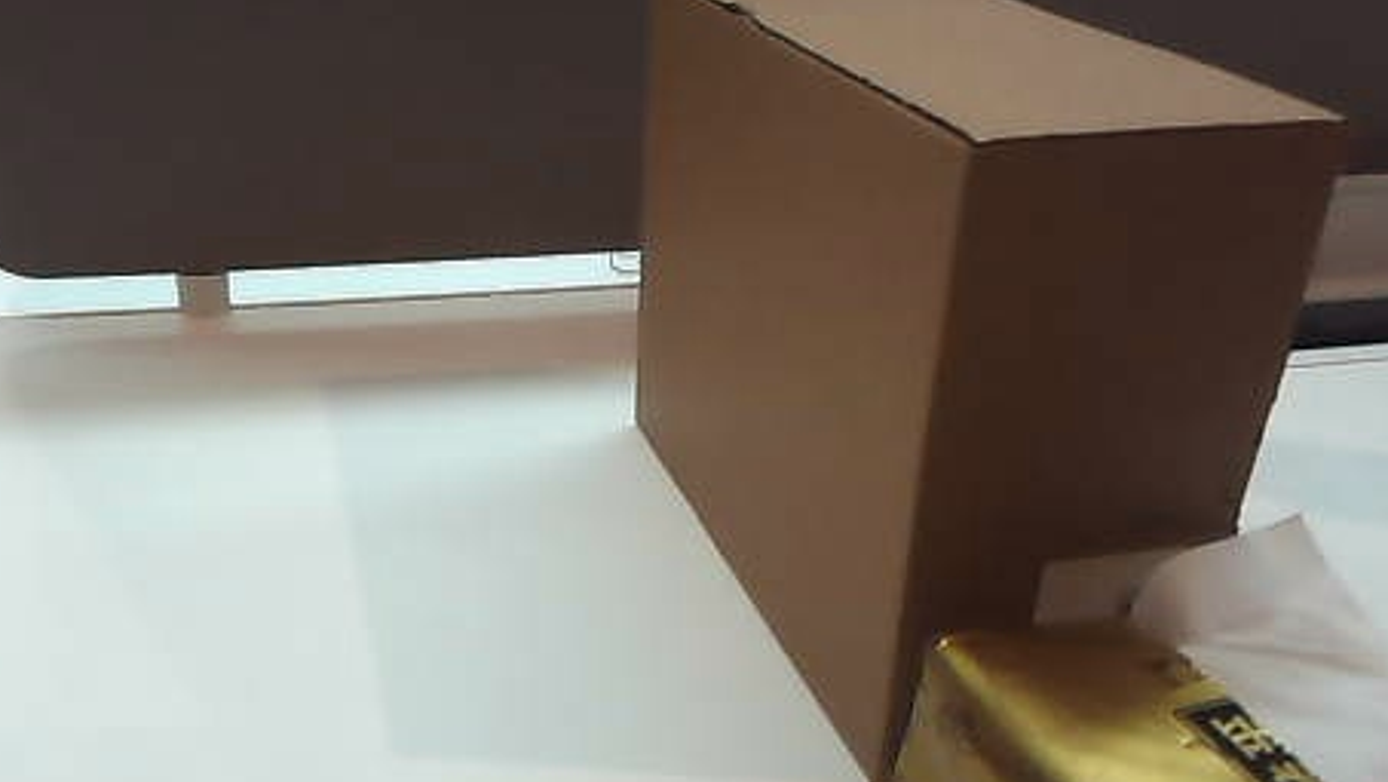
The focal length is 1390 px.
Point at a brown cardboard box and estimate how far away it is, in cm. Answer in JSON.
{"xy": [978, 246], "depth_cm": 29.6}
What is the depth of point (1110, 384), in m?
0.321
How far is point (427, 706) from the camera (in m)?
0.394
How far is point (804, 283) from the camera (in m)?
0.377
